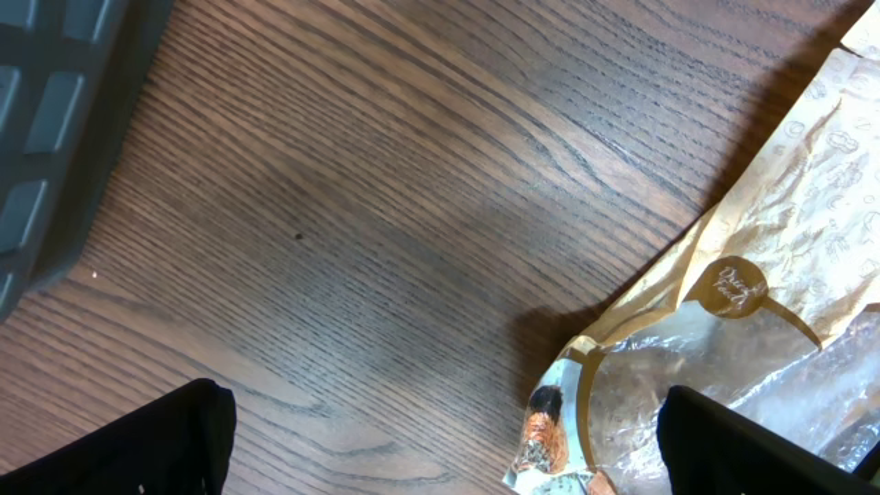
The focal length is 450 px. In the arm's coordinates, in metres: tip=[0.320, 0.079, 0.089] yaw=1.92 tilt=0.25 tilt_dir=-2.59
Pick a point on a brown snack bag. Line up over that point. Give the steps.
Brown snack bag: at (740, 323)
Where the gripper would land: (452, 279)
Error right in the image: about 0.105 m
Error up in the image: about -0.005 m
Image right, in the arm's axes = (cos(yaw), sin(yaw)) = (cos(1.92), sin(1.92)) = (-0.342, 0.940)
Image up, in the arm's axes = (-sin(yaw), cos(yaw)) = (-0.940, -0.342)
Move = error right * image right + error up * image up = 0.105 * (-0.342, 0.940) + (-0.005) * (-0.940, -0.342) = (-0.031, 0.100) m
Goal = tip + move = (0.320, 0.079) + (-0.031, 0.100) = (0.289, 0.179) m
Length of the move = sqrt((-0.031)^2 + 0.100^2) = 0.105 m
Lined up before the move (within 0.02 m)? 0.105 >= 0.02, so no
